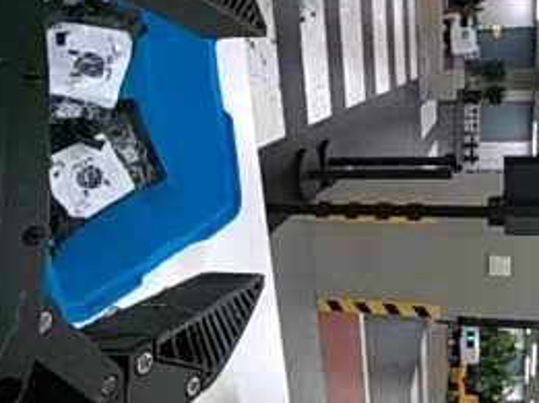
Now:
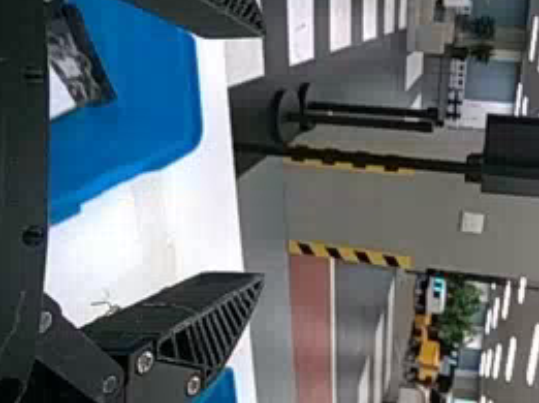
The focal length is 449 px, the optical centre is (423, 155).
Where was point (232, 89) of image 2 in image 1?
[260, 151]
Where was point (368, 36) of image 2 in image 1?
[382, 89]
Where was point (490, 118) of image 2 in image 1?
[507, 160]
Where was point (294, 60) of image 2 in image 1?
[313, 120]
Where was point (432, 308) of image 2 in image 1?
[467, 360]
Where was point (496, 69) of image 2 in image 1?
[510, 109]
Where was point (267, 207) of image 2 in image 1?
[294, 265]
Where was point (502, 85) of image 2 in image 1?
[517, 125]
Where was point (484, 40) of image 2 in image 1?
[495, 82]
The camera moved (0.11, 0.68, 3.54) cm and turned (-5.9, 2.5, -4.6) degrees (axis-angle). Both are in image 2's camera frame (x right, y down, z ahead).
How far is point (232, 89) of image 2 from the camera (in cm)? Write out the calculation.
In image 1: (260, 151)
Lens distortion: small
Corrected for the turn = (260, 151) rotated by (5.9, -2.5, 4.6) degrees = (239, 90)
Parallax in x = 239 - 232 = 7 px, too small to triangulate
Depth by eye: about 207.1 cm
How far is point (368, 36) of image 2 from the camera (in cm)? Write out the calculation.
In image 1: (382, 89)
Lens distortion: small
Corrected for the turn = (382, 89) rotated by (5.9, -2.5, 4.6) degrees = (369, 36)
Parallax in x = 369 - 368 = 1 px, too small to triangulate
Depth by eye: about 431.8 cm
